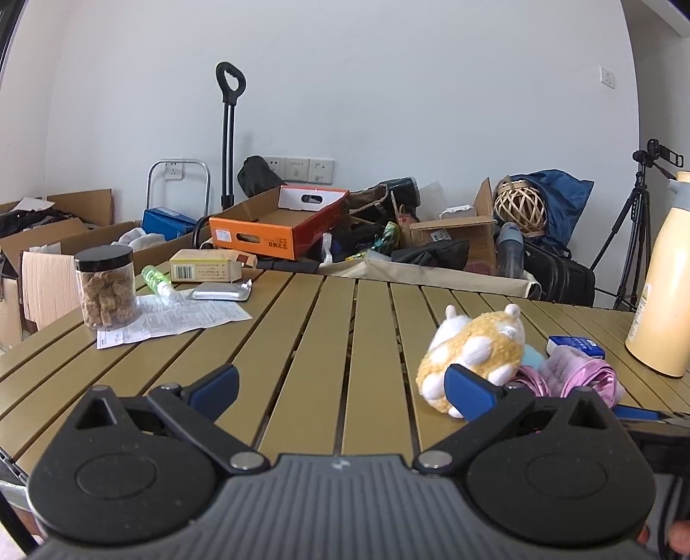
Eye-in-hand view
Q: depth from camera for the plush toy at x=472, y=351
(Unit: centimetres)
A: Roughly 21.7 centimetres.
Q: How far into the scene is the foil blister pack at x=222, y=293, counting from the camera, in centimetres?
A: Roughly 46.4 centimetres.
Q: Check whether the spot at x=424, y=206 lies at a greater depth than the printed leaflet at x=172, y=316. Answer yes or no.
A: Yes.
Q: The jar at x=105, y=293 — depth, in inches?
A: Roughly 12.8 inches.
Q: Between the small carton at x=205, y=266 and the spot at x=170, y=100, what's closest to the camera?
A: The small carton at x=205, y=266.
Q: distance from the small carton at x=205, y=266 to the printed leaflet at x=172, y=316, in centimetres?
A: Roughly 14.4 centimetres.
